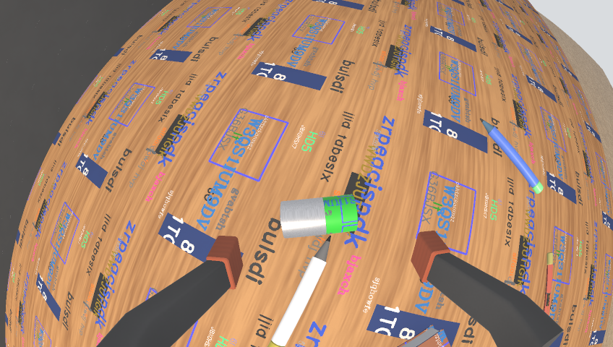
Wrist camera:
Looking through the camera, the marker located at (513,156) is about 18 cm away.
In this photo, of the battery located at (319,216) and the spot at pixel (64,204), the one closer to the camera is the battery located at (319,216).
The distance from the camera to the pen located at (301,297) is 14 cm.
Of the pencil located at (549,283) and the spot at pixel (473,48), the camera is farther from the spot at pixel (473,48).
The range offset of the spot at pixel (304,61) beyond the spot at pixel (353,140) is 4 cm.
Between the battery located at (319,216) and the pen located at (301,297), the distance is 6 cm.
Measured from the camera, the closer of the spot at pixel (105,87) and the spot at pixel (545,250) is the spot at pixel (545,250).
